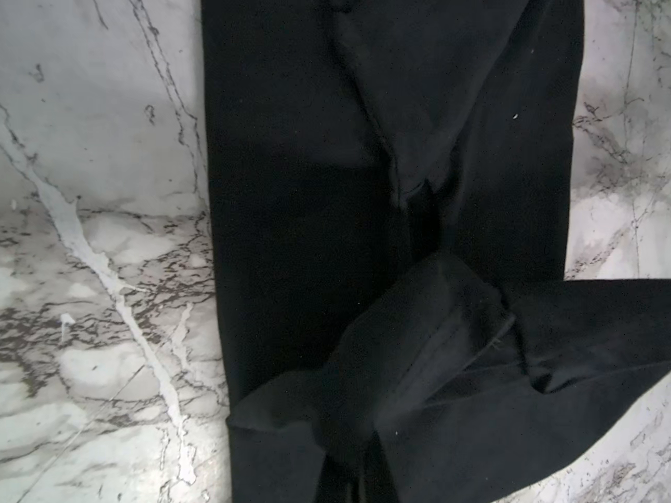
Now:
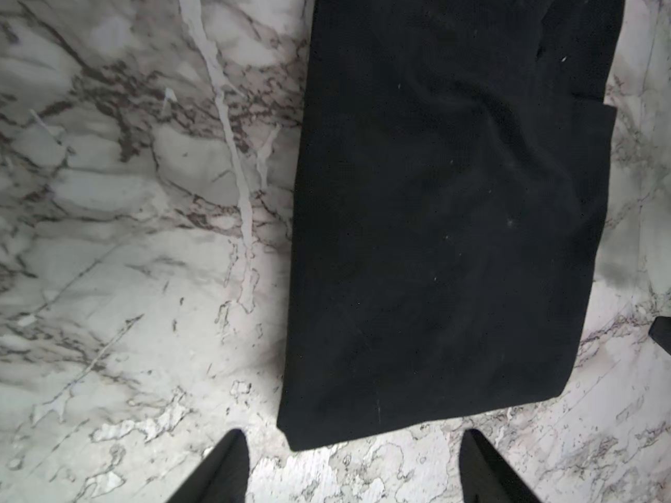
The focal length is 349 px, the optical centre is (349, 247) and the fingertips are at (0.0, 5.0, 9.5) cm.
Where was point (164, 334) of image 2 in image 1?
out of view
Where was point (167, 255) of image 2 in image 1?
[95, 462]
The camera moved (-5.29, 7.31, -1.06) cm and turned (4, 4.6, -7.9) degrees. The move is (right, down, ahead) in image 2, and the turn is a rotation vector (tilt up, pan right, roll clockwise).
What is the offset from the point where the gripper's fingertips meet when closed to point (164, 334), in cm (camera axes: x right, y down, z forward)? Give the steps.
Match in image 1: out of view, so can't triangulate
Depth ~ 14.1 cm
Right of the camera ~ -7.5 cm
Down from the camera ~ 3.3 cm
Offset = (right, down, depth) - fingertips = (-7.5, 3.3, 14.1) - (0.0, 5.0, 9.5) = (-7.5, -1.7, 4.6) cm
Between the fingers? no
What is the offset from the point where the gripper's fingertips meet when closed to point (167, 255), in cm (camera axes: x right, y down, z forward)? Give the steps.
Match in image 1: (95, 462)
Lens distortion: small
Corrected for the turn = (95, 462) rotated by (-4, -4.6, 7.9) degrees = (3, 470)
Shift in y = 470 - 255 = 215 px
Pixels from centre = 470 - 247 = 223 px
Depth = (focal length * move down - pixels from centre * move ahead) / shift = (349 * 7.31 - 223 * (-1.06)) / 215 = (2551.19 - (-236.38)) / 215 = 2787.57 / 215 = 13.0 cm
Right of the camera = (x - centre x) * depth / focal length = (167 - 349) * 13.0 / 349 = -6.8 cm
Down from the camera = (y - centre y) * depth / focal length = (255 - 247) * 13.0 / 349 = 0.3 cm
Offset = (right, down, depth) - fingertips = (-6.8, 0.3, 13.0) - (0.0, 5.0, 9.5) = (-6.8, -4.7, 3.5) cm
Between the fingers? no
